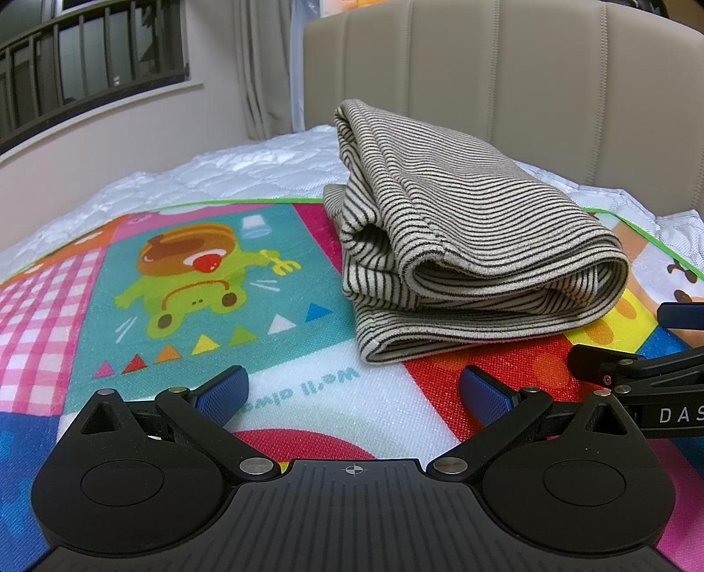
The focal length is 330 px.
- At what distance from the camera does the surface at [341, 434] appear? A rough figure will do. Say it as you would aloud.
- one hundred thirty-three millimetres
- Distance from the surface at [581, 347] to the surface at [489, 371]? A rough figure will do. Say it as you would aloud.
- fifty-two millimetres
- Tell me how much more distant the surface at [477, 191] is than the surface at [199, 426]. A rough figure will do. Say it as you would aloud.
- one hundred eight millimetres
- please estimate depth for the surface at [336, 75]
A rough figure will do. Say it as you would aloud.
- seven hundred twenty-six millimetres
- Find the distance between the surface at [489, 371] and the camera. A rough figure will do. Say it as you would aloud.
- one hundred fifty-nine millimetres
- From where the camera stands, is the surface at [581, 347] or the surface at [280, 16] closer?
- the surface at [581, 347]
